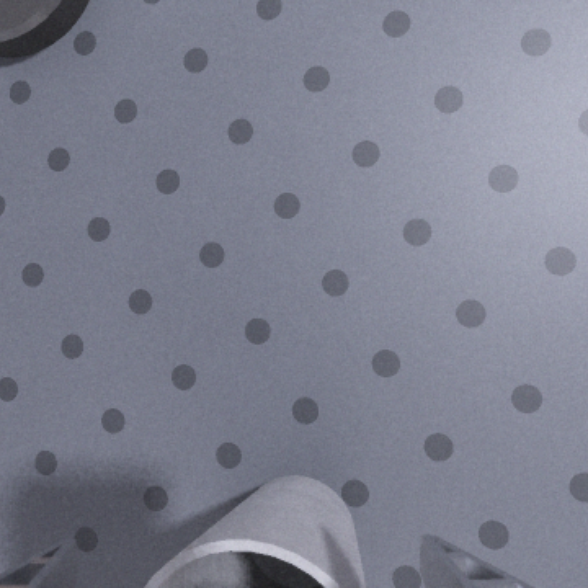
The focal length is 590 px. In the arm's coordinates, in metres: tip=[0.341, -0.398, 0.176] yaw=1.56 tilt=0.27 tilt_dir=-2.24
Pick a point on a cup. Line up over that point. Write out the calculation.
Cup: pixel (280, 530)
Where the gripper would land: (313, 432)
Error right in the image ~ 0.000 m
Error up in the image ~ -0.010 m
Image right, in the arm's axes = (cos(yaw), sin(yaw)) = (cos(1.56), sin(1.56)) = (0.011, 1.000)
Image up, in the arm's axes = (-sin(yaw), cos(yaw)) = (-1.000, 0.011)
Move = error right * image right + error up * image up = 0.000 * (0.011, 1.000) + (-0.010) * (-1.000, 0.011) = (0.010, 0.000) m
Target = tip + move = (0.341, -0.398) + (0.010, 0.000) = (0.351, -0.398) m
Distance to move = sqrt(0.010**2 + 0.000**2) = 0.010 m
Lined up before moving (within 0.02 m)? 0.010 < 0.02, so yes
